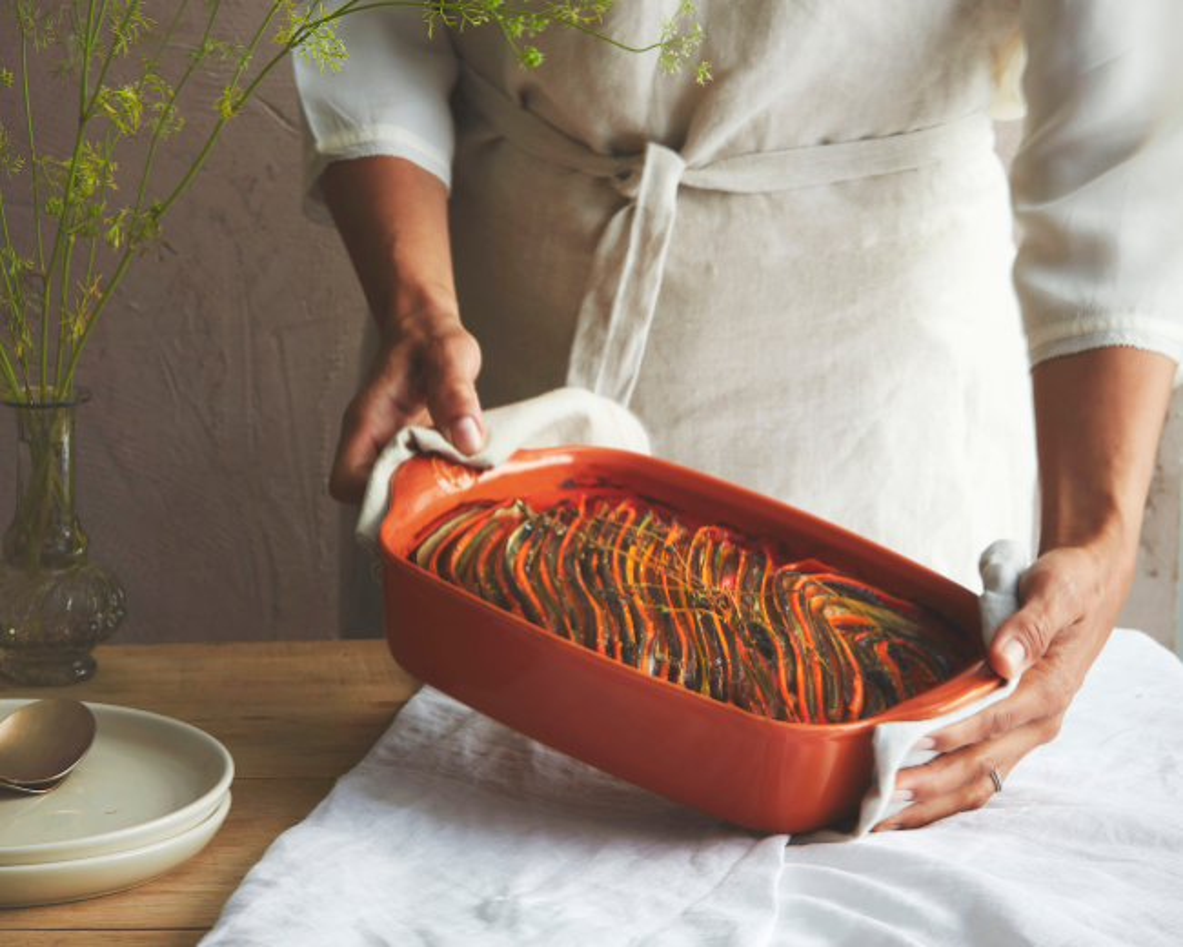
depth of the orange ceramic baking dish: 753 mm
the orange ceramic baking dish span: 295 mm
